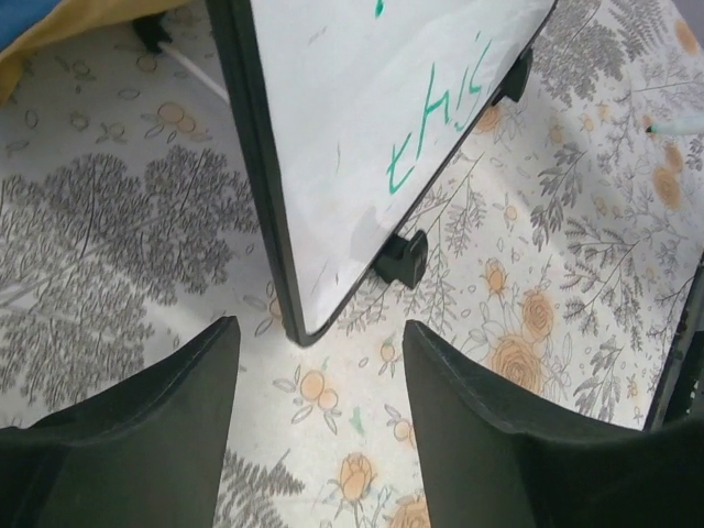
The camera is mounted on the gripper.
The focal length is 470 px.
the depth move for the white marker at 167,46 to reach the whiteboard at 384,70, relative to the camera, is closer
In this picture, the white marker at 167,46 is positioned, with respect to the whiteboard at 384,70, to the left.
